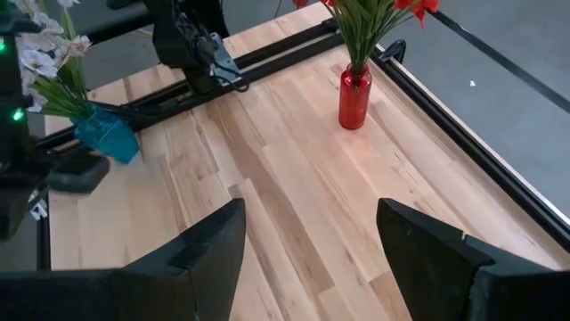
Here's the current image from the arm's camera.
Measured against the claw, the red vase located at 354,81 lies right.
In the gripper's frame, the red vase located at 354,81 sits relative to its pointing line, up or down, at 1 cm up.
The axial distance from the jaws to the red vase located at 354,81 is 39 cm.
